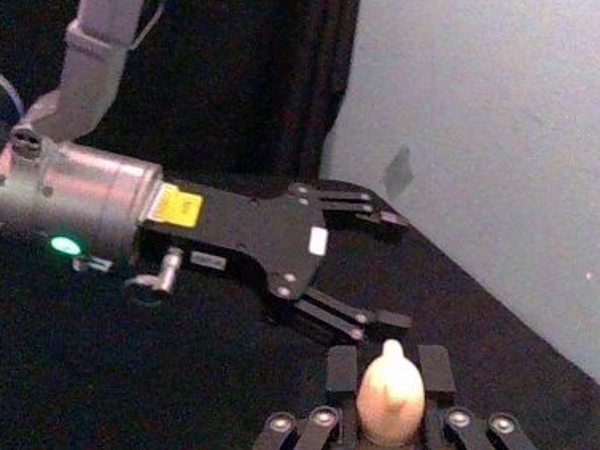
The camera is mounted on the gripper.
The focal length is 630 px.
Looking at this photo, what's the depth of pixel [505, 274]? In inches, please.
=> It's about 24.6 in away.
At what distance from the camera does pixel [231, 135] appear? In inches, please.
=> About 39.2 in.
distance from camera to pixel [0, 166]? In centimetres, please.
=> The camera is 32.5 cm from pixel [0, 166].
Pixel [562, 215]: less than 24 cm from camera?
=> No
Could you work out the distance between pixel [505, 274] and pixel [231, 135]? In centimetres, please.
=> Roughly 52.4 cm.
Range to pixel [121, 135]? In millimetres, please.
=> I'd say 940 mm.
